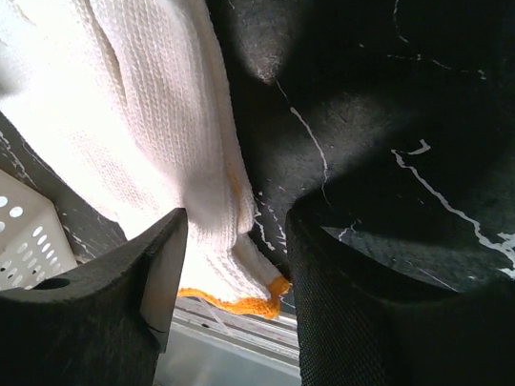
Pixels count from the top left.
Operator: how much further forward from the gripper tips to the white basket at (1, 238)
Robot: 54 mm.
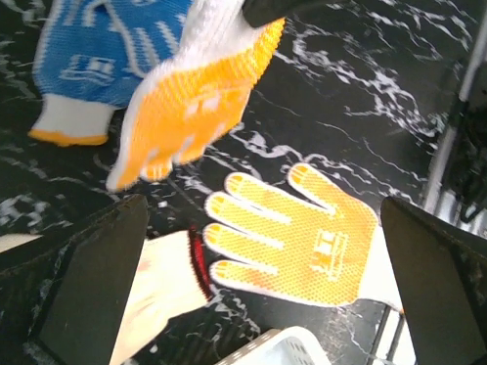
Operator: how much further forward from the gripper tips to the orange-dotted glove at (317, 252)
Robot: 100 mm.
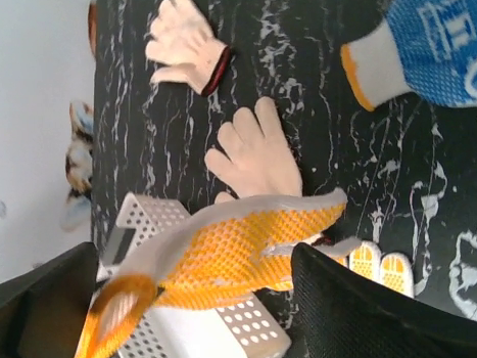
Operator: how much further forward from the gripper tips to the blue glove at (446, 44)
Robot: 221 mm.
